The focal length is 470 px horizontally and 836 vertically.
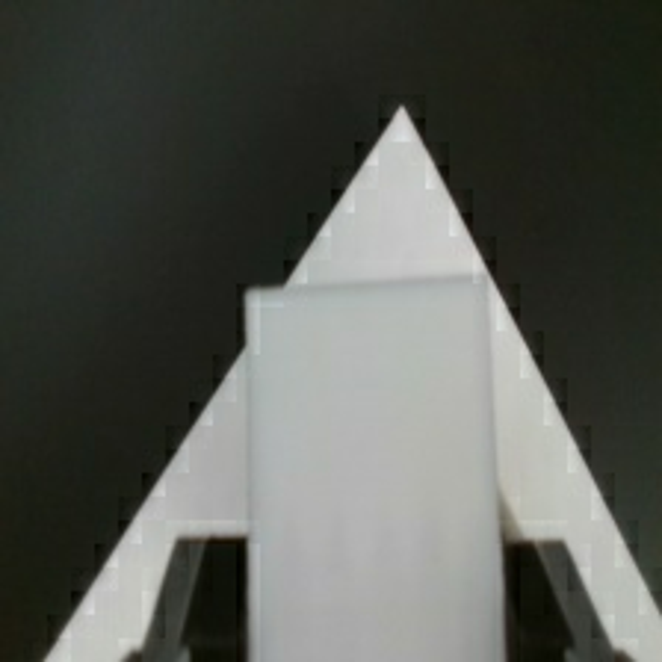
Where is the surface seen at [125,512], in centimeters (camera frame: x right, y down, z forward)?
(-6.9, 3.5, 15.5)

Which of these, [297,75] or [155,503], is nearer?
[155,503]

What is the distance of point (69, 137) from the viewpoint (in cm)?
15.6

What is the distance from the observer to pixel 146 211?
6.16 inches

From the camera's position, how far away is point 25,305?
15.5 cm

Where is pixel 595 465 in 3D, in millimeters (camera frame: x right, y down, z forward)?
(89, 27, 161)

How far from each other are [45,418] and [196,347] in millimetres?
51

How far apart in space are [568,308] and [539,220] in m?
0.020

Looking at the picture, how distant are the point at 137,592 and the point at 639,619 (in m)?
0.138

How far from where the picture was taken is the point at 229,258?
0.515 ft

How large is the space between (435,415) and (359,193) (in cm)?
4.7

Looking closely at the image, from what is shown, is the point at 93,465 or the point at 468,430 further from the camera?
the point at 93,465

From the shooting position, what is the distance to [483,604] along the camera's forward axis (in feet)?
0.313

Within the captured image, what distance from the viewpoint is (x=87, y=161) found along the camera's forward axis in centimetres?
15.6

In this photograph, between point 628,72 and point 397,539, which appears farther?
point 628,72

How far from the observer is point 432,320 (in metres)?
0.098

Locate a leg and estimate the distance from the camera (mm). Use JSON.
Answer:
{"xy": [362, 415], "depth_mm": 96}

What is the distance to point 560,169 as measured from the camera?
0.530 feet
